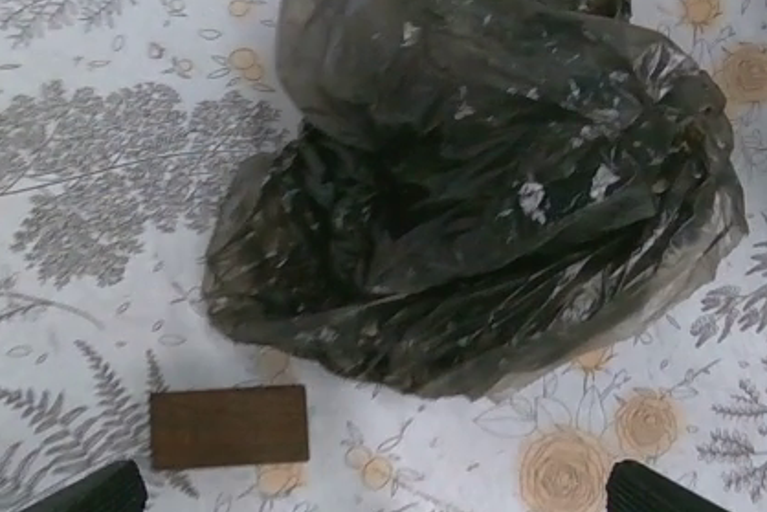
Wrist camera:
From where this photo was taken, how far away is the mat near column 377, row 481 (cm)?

31.6 cm or so.

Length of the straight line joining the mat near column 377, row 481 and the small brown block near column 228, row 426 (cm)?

They're about 6.3 cm apart.

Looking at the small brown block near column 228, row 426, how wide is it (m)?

It measures about 0.030 m.

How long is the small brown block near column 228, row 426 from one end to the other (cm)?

5.9 cm.

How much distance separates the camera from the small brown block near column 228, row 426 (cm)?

30.1 cm or so.

